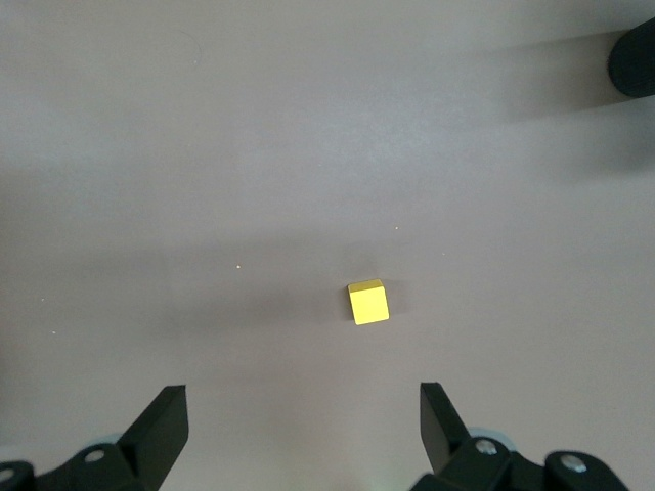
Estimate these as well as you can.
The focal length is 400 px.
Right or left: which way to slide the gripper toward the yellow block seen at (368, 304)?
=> Confirmed: right.
